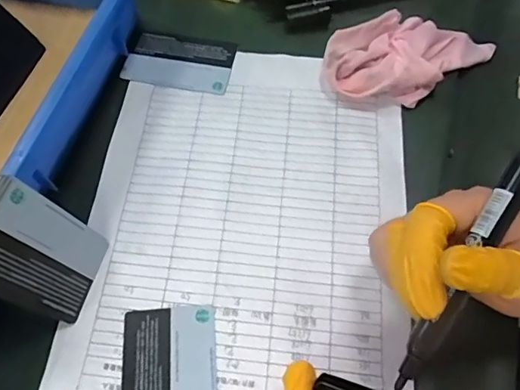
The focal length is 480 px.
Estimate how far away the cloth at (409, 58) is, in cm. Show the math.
Opposite edges: (322, 78), (495, 46)
Real size ≈ 13.6 cm
Apparent size = √((495 - 322)² + (78 - 46)²) = 176 px
Distance = focal length × real size / apparent size = 480 × 13.6 / 176 = 37.1 cm
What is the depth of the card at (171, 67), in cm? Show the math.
Opposite edges: (126, 57), (231, 73)
Real size ≈ 8.4 cm
Apparent size = √((231 - 126)² + (73 - 57)²) = 106 px
Distance = focal length × real size / apparent size = 480 × 8.4 / 106 = 38.0 cm
